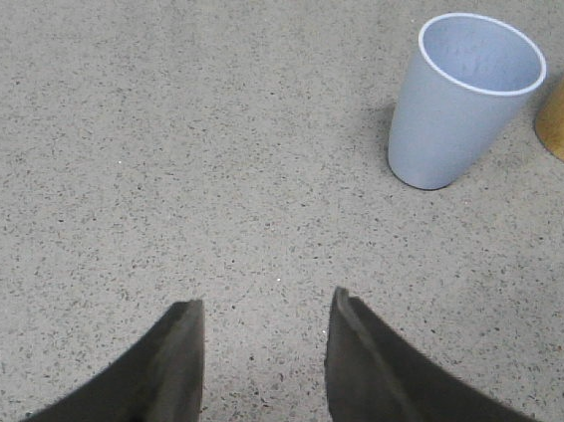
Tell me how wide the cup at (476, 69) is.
7.0 cm

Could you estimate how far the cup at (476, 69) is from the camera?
33.8 cm

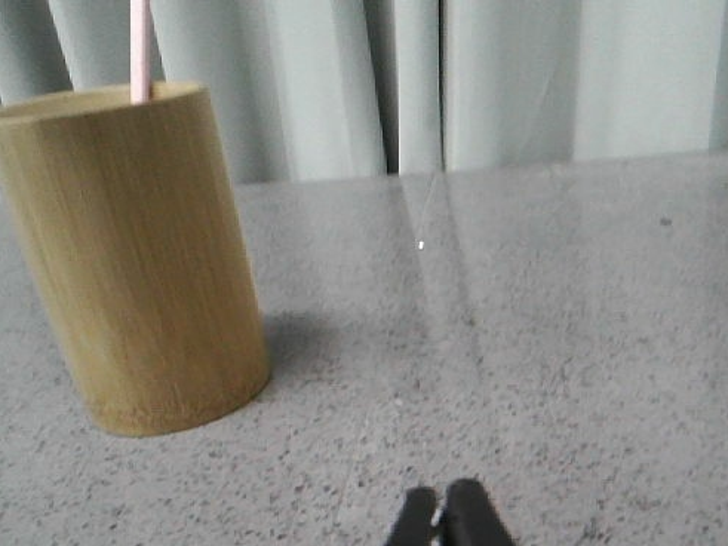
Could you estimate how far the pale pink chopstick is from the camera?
30.1 cm

